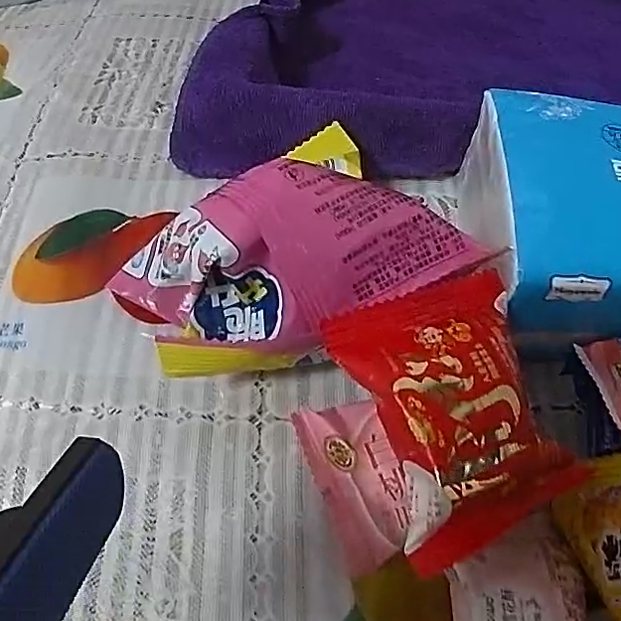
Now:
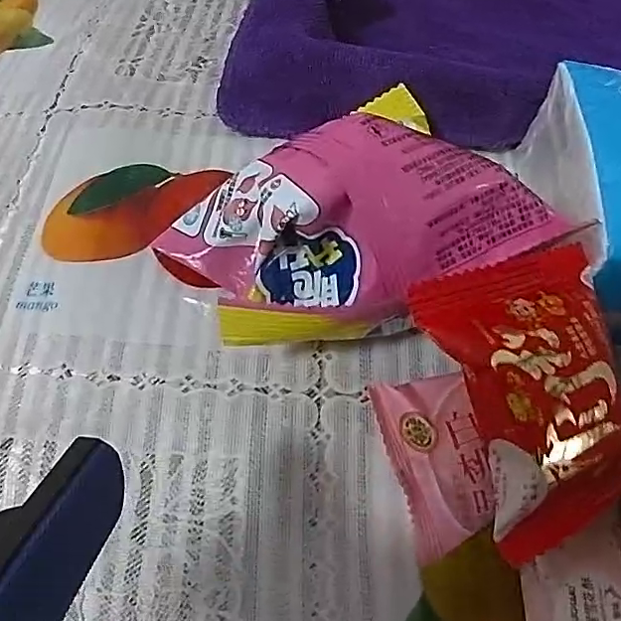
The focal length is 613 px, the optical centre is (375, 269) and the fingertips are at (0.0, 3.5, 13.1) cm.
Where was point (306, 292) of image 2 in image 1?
[238, 327]
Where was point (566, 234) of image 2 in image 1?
[478, 263]
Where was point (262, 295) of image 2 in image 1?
[197, 332]
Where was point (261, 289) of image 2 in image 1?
[195, 326]
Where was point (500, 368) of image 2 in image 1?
[401, 394]
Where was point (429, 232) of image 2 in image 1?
[345, 267]
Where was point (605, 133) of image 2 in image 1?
[523, 160]
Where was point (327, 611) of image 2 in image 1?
[264, 619]
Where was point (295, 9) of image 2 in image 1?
[238, 54]
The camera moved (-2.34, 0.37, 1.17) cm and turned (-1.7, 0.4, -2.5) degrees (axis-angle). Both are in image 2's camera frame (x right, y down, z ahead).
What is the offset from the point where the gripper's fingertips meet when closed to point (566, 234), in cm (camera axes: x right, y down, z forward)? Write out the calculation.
Same point in image 1: (478, 263)
Lens distortion: small
Corrected for the turn = (478, 263) rotated by (1.7, -0.4, 2.5) degrees = (474, 249)
Shift in x = 474 - 566 = -92 px
Pixels from centre = 474 - 375 = 99 px
Depth = (focal length * move right - pixels from centre * move ahead) / shift = (613 * (-2.34) - 99 * 1.17) / (-92) = (-1434.42 - 115.83) / (-92) = -1550.25 / (-92) = 16.9 cm
Right of the camera ~ 5.4 cm
Down from the camera ~ -1.0 cm
From the fingertips = (right, down, depth) - fingertips = (5.4, -1.0, 16.9) - (0.0, 3.5, 13.1) = (5.4, -4.5, 3.8) cm
Between the fingers? no
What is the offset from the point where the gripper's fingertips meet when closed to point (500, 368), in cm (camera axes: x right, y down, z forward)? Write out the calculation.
Same point in image 1: (401, 394)
Lens distortion: small
Corrected for the turn = (401, 394) rotated by (1.7, -0.4, 2.5) degrees = (392, 376)
Shift in x = 392 - 500 = -108 px
Pixels from centre = 392 - 375 = 17 px
Depth = (focal length * move right - pixels from centre * move ahead) / shift = (613 * (-2.34) - 17 * 1.17) / (-108) = (-1434.42 - 19.89) / (-108) = -1454.31 / (-108) = 13.5 cm
Right of the camera = (x - centre x) * depth / focal length = (500 - 375) * 13.5 / 613 = 2.8 cm
Down from the camera = (y - centre y) * depth / focal length = (368 - 269) * 13.5 / 613 = 2.2 cm
From the fingertips = (right, down, depth) - fingertips = (2.8, 2.2, 13.5) - (0.0, 3.5, 13.1) = (2.8, -1.3, 0.4) cm
Between the fingers? maybe
